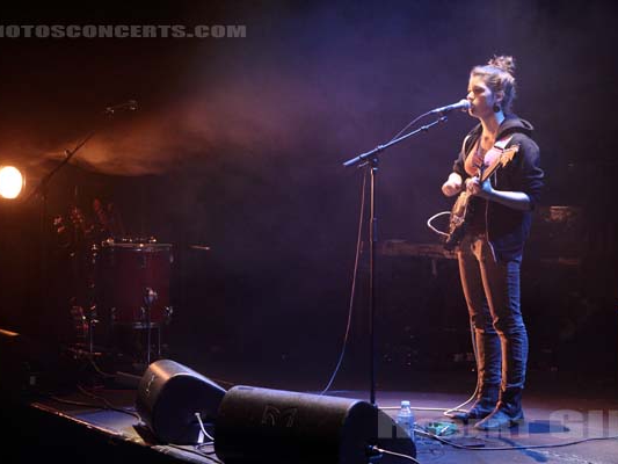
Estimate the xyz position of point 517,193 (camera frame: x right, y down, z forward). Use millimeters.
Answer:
(1130, -210, 3936)

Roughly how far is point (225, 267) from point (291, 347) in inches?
59.4

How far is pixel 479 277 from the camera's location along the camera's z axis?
4.26 meters

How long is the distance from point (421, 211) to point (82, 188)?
4002 mm

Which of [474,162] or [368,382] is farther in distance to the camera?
[368,382]

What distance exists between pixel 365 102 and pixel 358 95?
4.6 inches

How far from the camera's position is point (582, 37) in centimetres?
663

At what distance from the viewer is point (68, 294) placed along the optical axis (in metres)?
7.03

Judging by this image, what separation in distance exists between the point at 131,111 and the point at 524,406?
16.3 ft

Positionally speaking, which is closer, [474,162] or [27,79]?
[474,162]

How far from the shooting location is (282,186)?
27.4ft

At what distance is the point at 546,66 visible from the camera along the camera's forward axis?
6.91 m

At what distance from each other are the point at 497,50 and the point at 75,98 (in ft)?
14.1

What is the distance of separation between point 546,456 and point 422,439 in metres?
0.65

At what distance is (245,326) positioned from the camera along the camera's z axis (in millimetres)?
8323

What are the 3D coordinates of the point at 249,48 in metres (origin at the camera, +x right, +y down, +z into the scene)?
(-0.59, -1.84, 7.24)

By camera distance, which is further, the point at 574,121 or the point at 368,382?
the point at 574,121

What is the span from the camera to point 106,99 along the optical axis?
7.53 m

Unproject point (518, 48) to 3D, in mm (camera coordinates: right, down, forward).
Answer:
(1933, -1693, 6696)

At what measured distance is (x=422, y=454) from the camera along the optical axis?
362 cm

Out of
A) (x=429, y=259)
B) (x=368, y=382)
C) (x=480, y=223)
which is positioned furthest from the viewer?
(x=429, y=259)

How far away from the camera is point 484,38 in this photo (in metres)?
6.70

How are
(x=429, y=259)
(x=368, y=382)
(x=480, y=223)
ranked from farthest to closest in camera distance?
(x=429, y=259), (x=368, y=382), (x=480, y=223)
